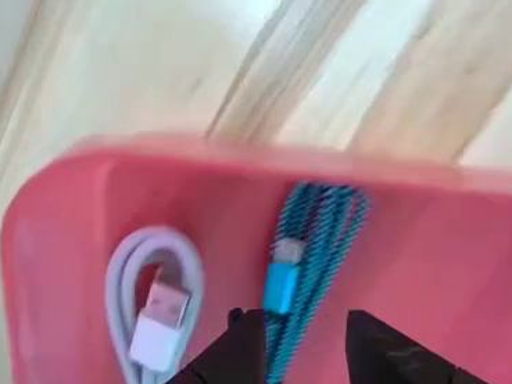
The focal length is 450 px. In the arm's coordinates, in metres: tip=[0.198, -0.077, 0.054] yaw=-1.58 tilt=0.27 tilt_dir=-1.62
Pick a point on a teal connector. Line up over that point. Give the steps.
Teal connector: pixel (280, 272)
Going straight down, the gripper lands at: (262, 263)
Offset right in the image ~ 0.005 m
Offset up in the image ~ -0.002 m
Image right, in the arm's axes = (cos(yaw), sin(yaw)) = (cos(-1.58), sin(-1.58)) = (-0.009, -1.000)
Image up, in the arm's axes = (-sin(yaw), cos(yaw)) = (1.000, -0.009)
Move = offset right * image right + offset up * image up = 0.005 * (-0.009, -1.000) + (-0.002) * (1.000, -0.009) = (-0.002, -0.005) m
Target = tip + move = (0.198, -0.077) + (-0.002, -0.005) = (0.196, -0.082) m
Distance to move = sqrt((-0.002)**2 + (-0.005)**2) = 0.005 m
Already lined up (within 0.02 m)? 0.005 < 0.02, so yes
